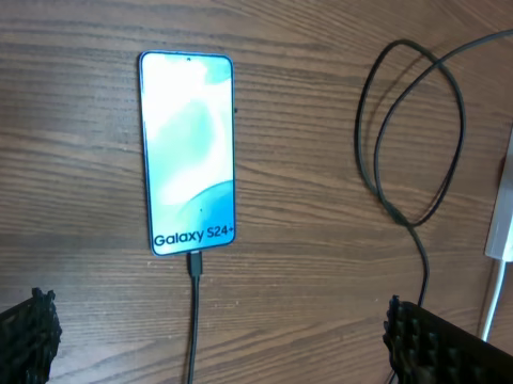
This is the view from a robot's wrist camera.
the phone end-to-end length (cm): 15.8
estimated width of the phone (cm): 7.3
